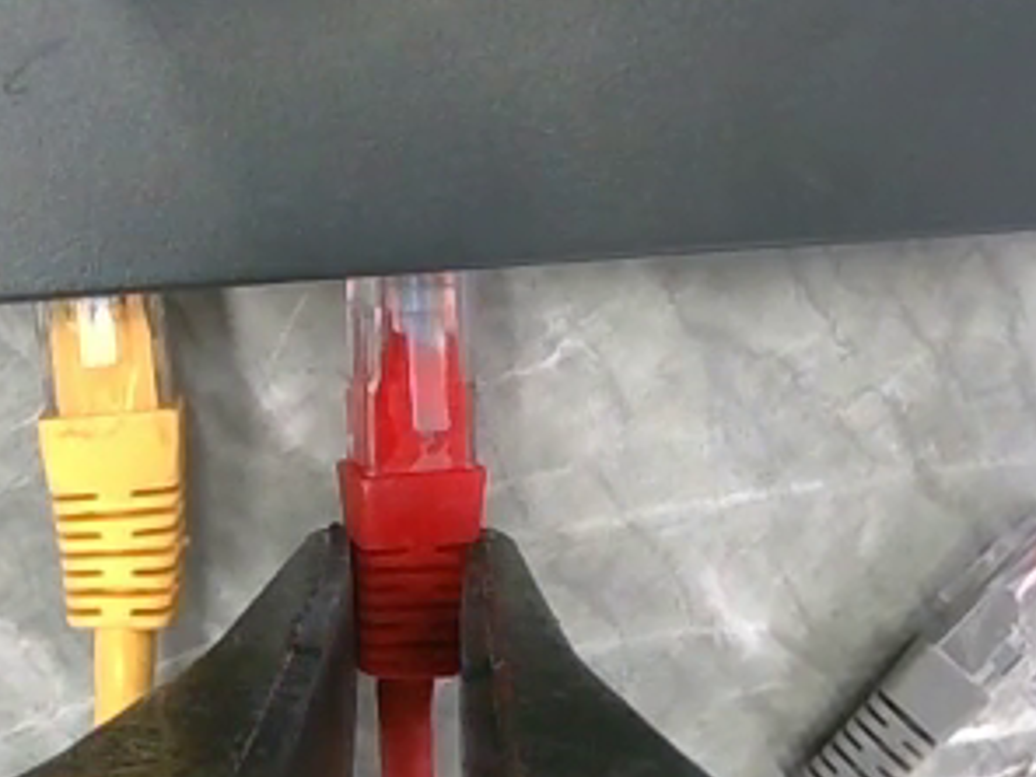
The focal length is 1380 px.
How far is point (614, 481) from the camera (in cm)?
15.6
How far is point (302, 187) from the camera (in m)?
0.120
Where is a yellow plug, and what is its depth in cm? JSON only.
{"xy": [117, 411], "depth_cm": 12.9}
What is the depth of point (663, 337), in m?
0.154
